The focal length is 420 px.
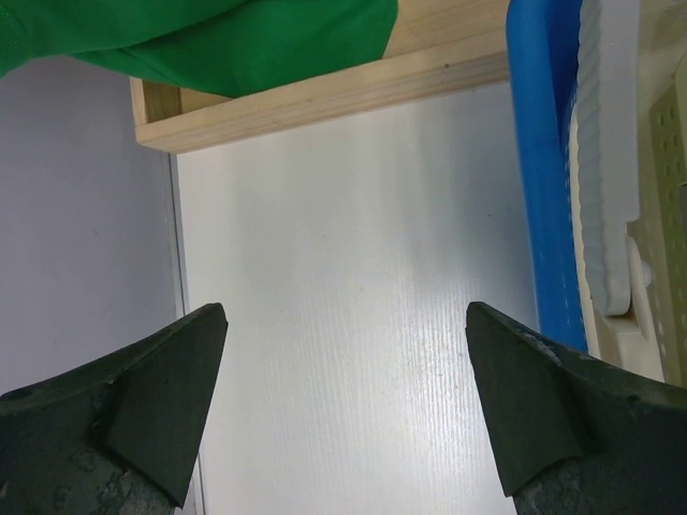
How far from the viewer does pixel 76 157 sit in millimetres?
382

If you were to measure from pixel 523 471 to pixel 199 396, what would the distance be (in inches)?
3.52

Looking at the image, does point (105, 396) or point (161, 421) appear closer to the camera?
point (105, 396)

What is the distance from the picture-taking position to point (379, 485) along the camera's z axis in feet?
1.174

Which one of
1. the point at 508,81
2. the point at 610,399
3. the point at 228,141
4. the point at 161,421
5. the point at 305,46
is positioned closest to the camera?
the point at 610,399

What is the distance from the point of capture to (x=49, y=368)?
345 mm

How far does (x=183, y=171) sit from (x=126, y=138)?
3.09 inches

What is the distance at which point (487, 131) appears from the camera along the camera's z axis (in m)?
0.319

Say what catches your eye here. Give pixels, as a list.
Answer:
- pale green insert (671, 215)

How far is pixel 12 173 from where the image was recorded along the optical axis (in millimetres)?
329

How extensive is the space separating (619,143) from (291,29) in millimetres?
315

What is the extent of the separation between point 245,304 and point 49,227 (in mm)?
177

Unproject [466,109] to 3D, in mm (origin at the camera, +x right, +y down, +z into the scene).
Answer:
(90, -114, 324)

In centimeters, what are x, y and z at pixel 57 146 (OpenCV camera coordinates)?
(-25.8, -9.7, 36.5)

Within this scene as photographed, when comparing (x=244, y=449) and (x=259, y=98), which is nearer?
(x=259, y=98)

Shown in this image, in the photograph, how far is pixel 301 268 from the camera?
0.377 metres

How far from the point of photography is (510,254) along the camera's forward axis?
317mm

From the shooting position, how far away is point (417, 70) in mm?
286
